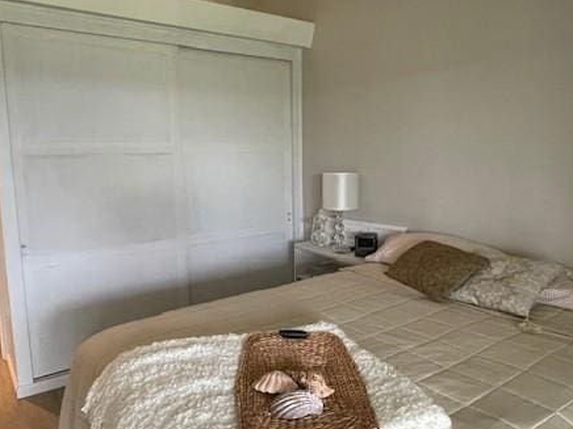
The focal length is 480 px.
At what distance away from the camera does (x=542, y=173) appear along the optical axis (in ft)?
7.92

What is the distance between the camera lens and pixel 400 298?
7.36 feet

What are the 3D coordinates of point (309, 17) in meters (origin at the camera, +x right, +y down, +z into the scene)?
(0.17, -1.48, 3.56)

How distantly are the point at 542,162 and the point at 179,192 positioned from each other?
216 cm

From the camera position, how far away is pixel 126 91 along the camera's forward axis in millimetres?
2904

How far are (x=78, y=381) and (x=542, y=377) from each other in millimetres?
1559

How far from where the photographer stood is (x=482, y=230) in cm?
269

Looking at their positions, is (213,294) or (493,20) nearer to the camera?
(493,20)

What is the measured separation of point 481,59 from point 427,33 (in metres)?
0.40

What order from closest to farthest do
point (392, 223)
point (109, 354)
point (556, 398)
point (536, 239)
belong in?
point (556, 398), point (109, 354), point (536, 239), point (392, 223)

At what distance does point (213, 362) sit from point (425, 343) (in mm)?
772

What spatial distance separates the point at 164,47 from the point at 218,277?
160 centimetres

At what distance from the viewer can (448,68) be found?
2.75 metres

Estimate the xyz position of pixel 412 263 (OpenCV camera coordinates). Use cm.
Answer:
(64, 25, 244)

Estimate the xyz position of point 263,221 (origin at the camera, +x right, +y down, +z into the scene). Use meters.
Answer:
(-0.17, 0.05, 3.64)

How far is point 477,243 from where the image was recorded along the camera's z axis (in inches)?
105

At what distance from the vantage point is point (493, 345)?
172 cm

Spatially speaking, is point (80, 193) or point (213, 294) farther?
point (213, 294)

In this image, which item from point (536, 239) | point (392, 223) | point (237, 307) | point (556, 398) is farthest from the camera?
point (392, 223)

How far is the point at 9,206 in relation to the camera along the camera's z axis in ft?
8.49

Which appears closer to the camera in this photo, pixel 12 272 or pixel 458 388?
pixel 458 388

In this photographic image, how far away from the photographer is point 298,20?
356 centimetres

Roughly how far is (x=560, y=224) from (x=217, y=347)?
1827 millimetres
